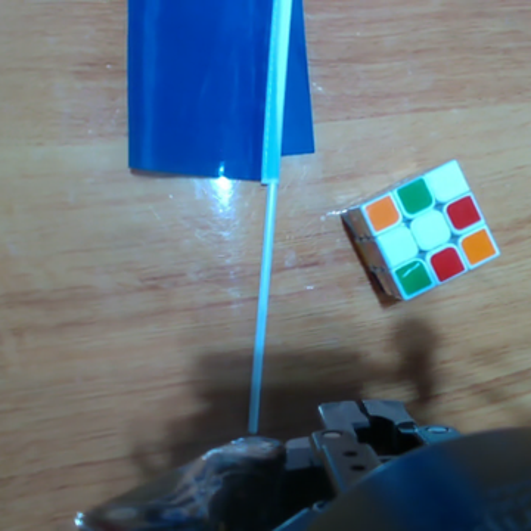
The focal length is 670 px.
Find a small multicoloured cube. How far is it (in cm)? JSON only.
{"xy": [424, 241], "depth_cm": 34.3}
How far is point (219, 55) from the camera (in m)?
0.384
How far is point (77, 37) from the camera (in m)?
0.386
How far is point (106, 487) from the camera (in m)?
0.399
